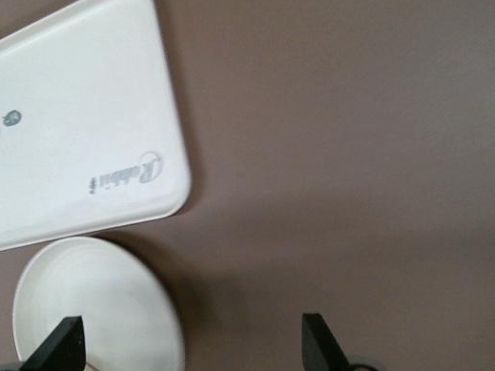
Gripper-view vertical move to the plate at (137, 338) = down
the plate at (137, 338) forward distance from tips along the approach axis = 168 mm
the plate at (137, 338) side-to-side offset from the jaws = 62 mm left
